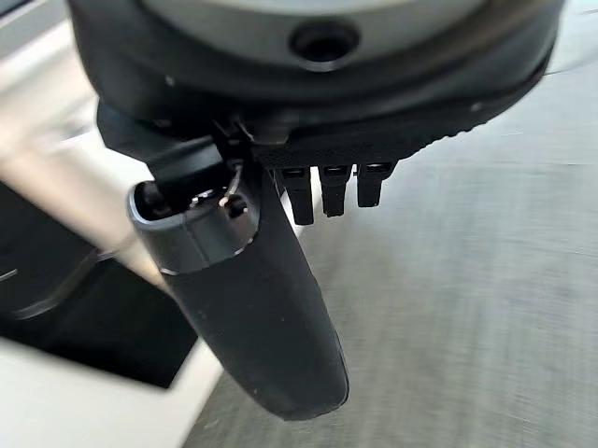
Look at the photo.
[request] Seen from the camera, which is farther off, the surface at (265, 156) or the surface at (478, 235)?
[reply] surface at (478, 235)
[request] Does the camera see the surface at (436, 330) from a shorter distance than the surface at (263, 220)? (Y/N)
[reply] N
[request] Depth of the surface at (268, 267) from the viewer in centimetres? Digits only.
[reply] 7.1
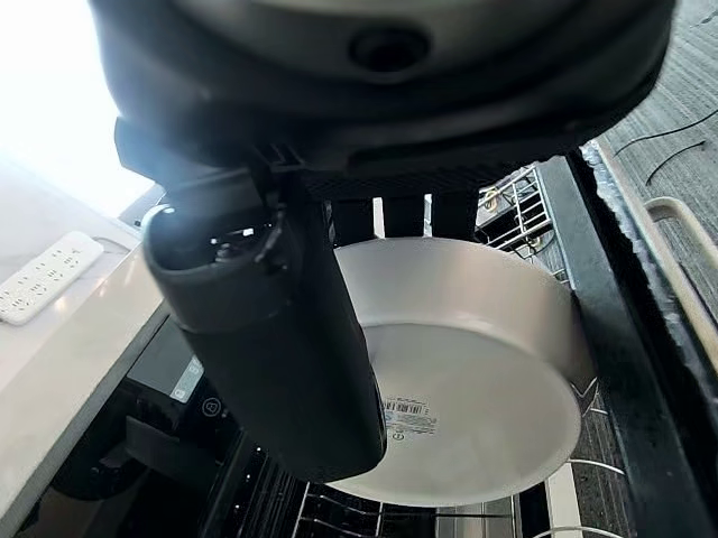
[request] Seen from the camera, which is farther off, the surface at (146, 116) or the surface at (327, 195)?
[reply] surface at (327, 195)
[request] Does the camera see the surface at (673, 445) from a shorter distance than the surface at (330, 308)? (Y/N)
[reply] N
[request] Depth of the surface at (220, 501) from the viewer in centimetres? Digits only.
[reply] 28.4
